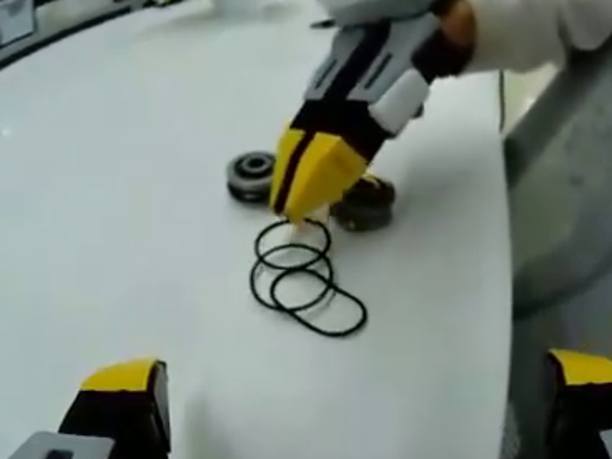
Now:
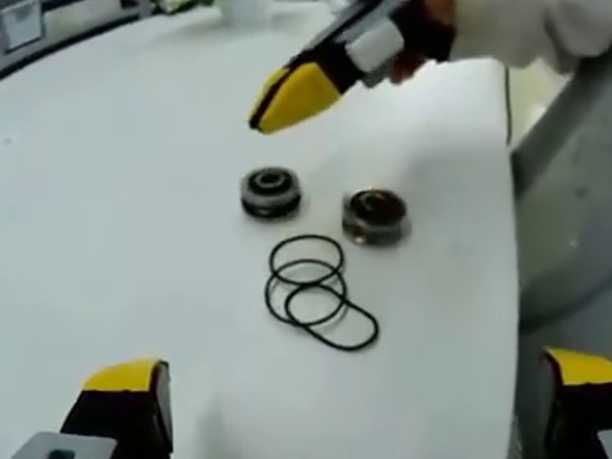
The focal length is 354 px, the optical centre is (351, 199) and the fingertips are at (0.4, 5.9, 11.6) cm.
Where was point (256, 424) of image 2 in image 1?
[244, 414]
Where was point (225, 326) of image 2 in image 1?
[211, 314]
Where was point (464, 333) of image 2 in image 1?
[456, 319]
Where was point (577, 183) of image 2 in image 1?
[572, 171]
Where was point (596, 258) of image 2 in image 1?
[592, 242]
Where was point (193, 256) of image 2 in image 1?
[180, 243]
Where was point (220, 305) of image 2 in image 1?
[208, 294]
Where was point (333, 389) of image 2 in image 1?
[322, 377]
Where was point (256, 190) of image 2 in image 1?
[243, 174]
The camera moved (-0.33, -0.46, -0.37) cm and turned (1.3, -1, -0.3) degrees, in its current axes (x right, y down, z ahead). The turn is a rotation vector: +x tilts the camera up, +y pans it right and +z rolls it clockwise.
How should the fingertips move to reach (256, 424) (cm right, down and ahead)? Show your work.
Match in image 1: (244, 414)
Lens distortion: too large to triangulate
Depth: about 12.7 cm
Right of the camera: about -4.1 cm
Down from the camera: about 9.8 cm
Offset = (right, down, depth) - fingertips = (-4.1, 9.8, 12.7) - (0.4, 5.9, 11.6) = (-4.5, 3.9, 1.1) cm
Between the fingers? no
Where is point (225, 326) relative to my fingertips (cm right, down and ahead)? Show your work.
Match in image 1: (211, 314)
Lens distortion: too large to triangulate
Depth: about 16.5 cm
Right of the camera: about -6.5 cm
Down from the camera: about 6.6 cm
Offset = (right, down, depth) - fingertips = (-6.5, 6.6, 16.5) - (0.4, 5.9, 11.6) = (-6.9, 0.7, 4.9) cm
Between the fingers? no
